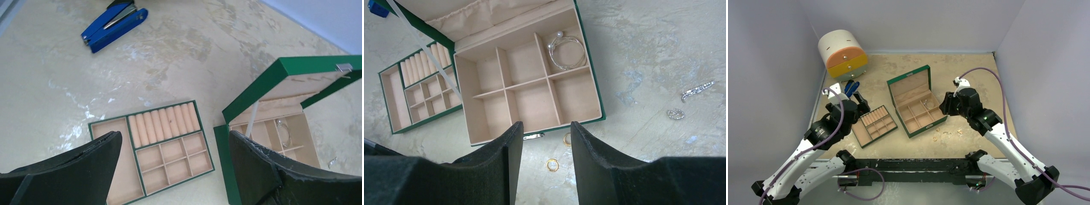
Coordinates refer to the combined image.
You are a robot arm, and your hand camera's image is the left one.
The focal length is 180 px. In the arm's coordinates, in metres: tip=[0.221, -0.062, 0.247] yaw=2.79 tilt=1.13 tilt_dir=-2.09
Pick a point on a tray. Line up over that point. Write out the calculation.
Tray: pixel (171, 156)
Where the gripper would land: (141, 147)
Error right in the picture ~ 0.063 m
Error up in the picture ~ -0.016 m
Picture right, in the arm's axes = (cos(yaw), sin(yaw)) = (cos(2.79), sin(2.79)) = (-0.939, 0.344)
Picture up, in the arm's axes = (-sin(yaw), cos(yaw)) = (-0.344, -0.939)
Move = error right * picture right + error up * picture up = 0.063 * (-0.939, 0.344) + (-0.016) * (-0.344, -0.939) = (-0.054, 0.037) m
New position = tip + move = (0.221, -0.062) + (-0.054, 0.037) = (0.167, -0.025) m
Distance to move = sqrt((-0.054)**2 + 0.037**2) = 0.065 m
Lined up before the move (within 0.02 m)? 0.065 >= 0.02, so no
